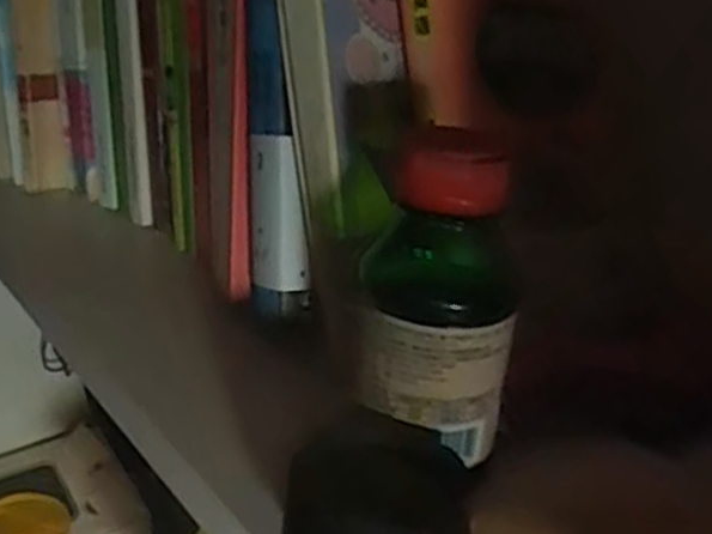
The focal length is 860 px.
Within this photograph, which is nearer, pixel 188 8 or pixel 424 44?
pixel 424 44

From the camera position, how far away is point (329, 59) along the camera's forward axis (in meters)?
0.28

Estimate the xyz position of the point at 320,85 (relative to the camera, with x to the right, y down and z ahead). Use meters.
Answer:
(-0.012, -0.059, 0.281)

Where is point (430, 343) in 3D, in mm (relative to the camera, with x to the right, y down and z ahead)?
(20, 20, 226)

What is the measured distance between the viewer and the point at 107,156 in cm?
41.4

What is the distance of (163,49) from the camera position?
356 millimetres

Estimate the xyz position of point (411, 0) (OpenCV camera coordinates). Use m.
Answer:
(0.019, -0.090, 0.291)

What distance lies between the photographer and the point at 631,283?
32.3cm

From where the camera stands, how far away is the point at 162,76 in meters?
0.37

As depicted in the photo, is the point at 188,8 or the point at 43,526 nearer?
the point at 188,8

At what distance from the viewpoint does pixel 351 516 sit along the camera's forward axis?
216mm

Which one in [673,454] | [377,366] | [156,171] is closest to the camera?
[377,366]

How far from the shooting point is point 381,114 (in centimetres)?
28.8

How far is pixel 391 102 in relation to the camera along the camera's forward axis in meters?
0.29

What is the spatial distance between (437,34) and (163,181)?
6.22 inches

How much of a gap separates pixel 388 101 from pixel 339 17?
0.104ft

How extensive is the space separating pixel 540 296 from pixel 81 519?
45.7cm

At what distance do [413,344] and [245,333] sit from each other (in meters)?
0.11

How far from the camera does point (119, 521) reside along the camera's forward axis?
643mm

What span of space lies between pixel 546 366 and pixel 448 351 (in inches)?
3.30

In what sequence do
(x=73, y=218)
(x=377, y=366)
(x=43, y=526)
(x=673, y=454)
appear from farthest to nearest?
(x=43, y=526)
(x=73, y=218)
(x=673, y=454)
(x=377, y=366)

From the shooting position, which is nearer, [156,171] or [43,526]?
[156,171]

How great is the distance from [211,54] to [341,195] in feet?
0.29
